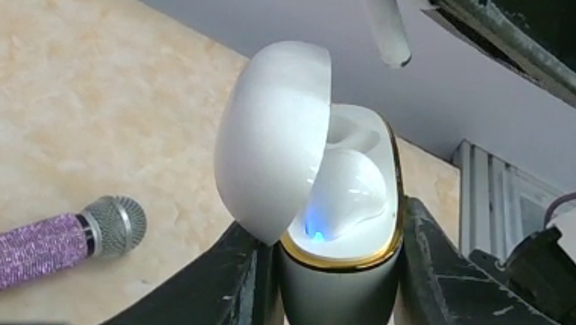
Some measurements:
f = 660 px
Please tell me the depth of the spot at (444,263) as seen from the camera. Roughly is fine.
The spot at (444,263) sits about 11 cm away.

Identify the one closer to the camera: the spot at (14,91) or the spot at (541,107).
It's the spot at (14,91).

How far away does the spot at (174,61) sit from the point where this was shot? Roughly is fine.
The camera is 78 cm from the spot at (174,61).

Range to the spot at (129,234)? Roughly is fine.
The depth is 54 cm.

